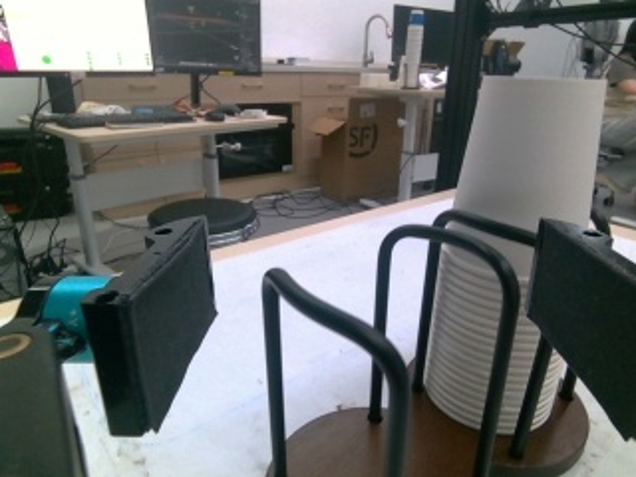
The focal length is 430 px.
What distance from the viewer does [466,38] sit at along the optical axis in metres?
1.34

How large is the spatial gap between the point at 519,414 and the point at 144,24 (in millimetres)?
1806

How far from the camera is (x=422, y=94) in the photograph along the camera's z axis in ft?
7.25

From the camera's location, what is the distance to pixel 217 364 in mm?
307

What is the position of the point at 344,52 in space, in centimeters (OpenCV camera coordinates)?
(21.7, -148.0, 342.2)

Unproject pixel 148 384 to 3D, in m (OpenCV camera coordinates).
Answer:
(-0.028, 0.024, 0.071)

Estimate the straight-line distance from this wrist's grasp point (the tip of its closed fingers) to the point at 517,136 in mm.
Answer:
118

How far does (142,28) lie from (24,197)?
136.1cm

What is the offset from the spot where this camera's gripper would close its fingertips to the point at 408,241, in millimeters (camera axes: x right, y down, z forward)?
(99, -4, 418)

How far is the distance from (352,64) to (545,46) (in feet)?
5.46

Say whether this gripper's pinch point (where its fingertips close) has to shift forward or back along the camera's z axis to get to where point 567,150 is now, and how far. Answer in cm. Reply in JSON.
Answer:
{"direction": "forward", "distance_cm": 7.0}

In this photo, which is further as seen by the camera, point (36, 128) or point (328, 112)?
point (328, 112)

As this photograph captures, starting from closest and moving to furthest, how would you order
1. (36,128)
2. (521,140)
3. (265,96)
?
(521,140) → (36,128) → (265,96)

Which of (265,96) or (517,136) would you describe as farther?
(265,96)

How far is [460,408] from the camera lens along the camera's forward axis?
0.773 feet

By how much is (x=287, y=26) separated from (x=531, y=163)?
3.25 meters

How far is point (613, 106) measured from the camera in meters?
2.70

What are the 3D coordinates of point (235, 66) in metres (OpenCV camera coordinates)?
(-0.357, -0.749, 1.886)

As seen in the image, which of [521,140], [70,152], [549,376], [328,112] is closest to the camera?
[521,140]

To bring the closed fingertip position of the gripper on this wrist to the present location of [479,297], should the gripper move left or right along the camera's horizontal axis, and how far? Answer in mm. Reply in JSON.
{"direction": "right", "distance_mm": 67}

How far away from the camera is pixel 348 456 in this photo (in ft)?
0.72

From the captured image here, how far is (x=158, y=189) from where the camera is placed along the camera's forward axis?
6.565ft

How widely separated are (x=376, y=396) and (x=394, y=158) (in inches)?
107.24

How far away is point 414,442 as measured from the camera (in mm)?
225

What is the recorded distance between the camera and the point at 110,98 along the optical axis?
2.25m

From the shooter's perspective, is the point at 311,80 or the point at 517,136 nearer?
the point at 517,136

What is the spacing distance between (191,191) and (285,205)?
0.73m
